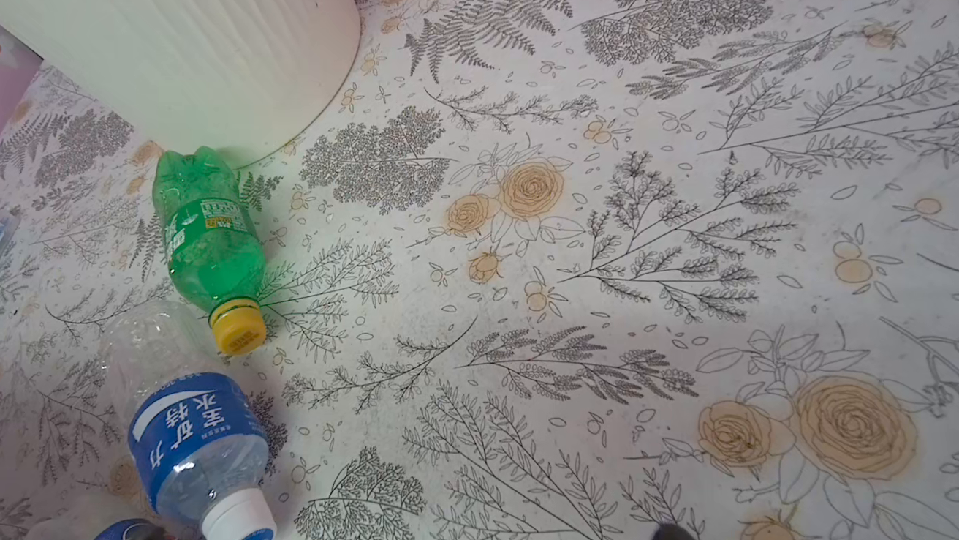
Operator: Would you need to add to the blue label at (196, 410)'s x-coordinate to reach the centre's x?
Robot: yes
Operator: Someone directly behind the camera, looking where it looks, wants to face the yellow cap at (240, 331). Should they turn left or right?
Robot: left
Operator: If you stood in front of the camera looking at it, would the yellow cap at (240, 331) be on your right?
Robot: yes
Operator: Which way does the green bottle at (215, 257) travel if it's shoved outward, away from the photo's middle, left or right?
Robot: left
